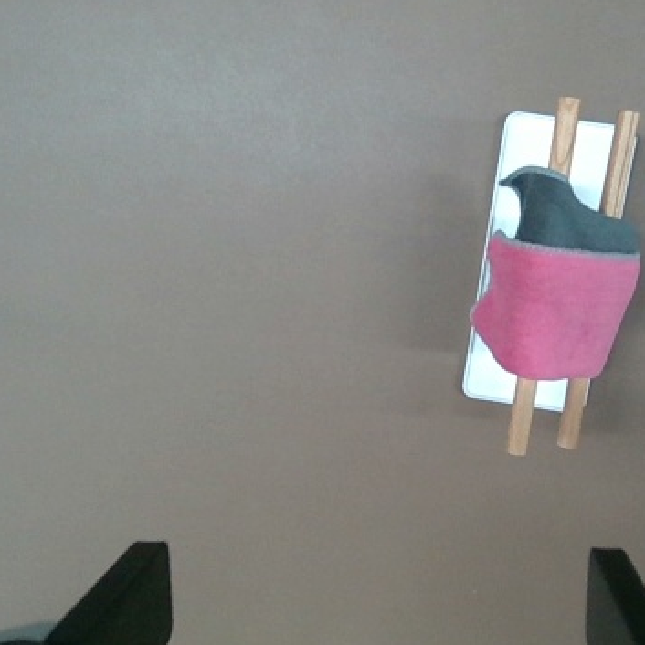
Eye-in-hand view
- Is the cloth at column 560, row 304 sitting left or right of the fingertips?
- Right.
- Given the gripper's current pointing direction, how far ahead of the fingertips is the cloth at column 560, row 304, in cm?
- 30.6 cm.
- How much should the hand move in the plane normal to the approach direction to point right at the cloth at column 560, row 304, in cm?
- Right: 9.8 cm, up: 4.6 cm.
